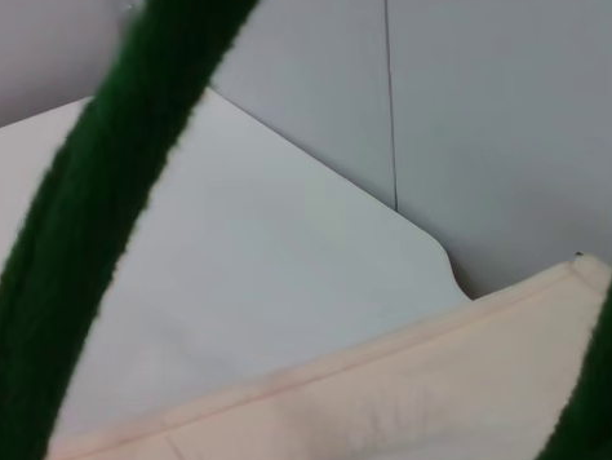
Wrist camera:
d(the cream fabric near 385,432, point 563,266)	14 cm
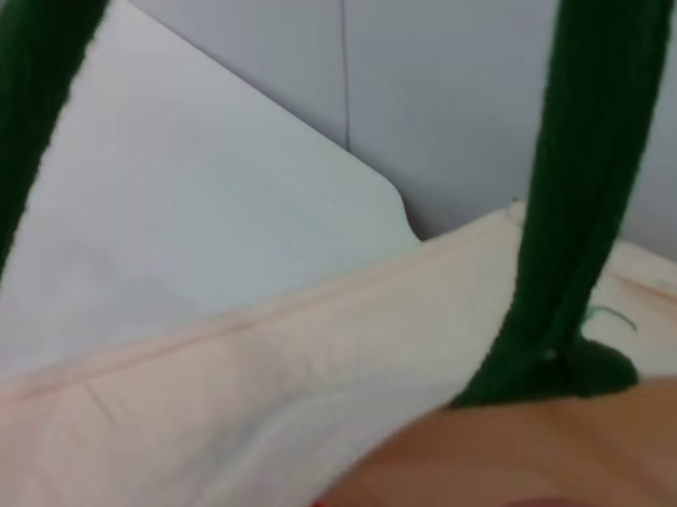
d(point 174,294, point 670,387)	24 cm
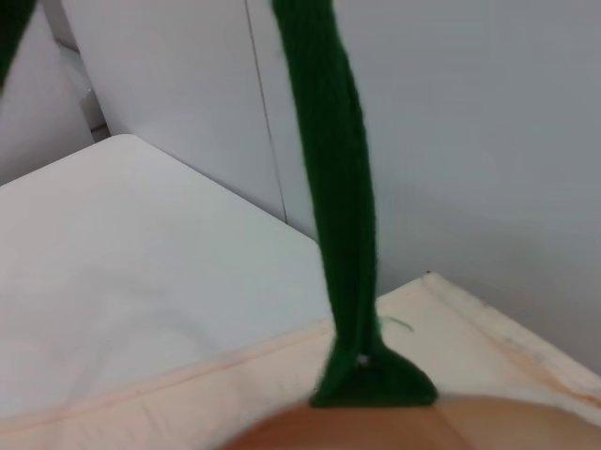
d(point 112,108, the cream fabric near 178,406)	50 cm
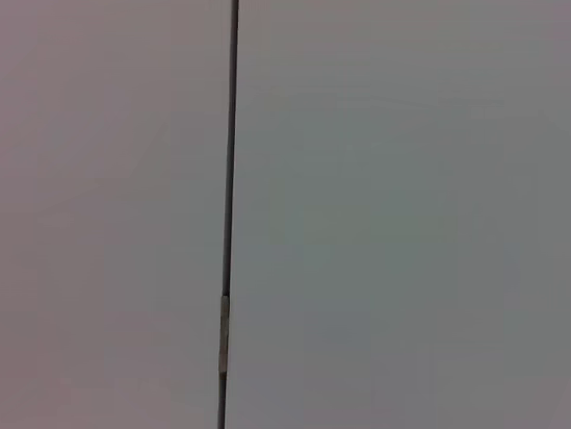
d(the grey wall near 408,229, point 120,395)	19 cm
